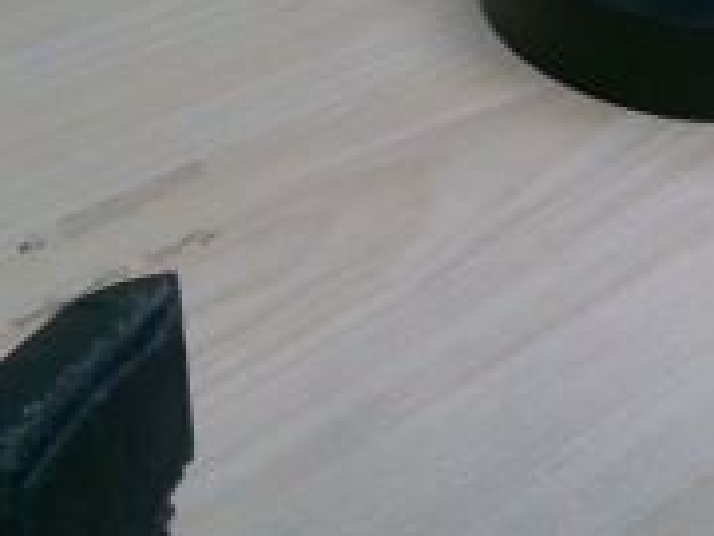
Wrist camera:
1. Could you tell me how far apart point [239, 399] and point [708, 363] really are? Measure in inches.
4.1 inches
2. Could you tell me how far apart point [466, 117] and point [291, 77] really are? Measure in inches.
2.3 inches
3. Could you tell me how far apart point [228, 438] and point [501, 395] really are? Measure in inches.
2.4 inches
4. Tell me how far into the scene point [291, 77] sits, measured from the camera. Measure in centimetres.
27.1 centimetres
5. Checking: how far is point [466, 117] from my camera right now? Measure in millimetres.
248 millimetres
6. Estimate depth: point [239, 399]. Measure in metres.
0.197 metres
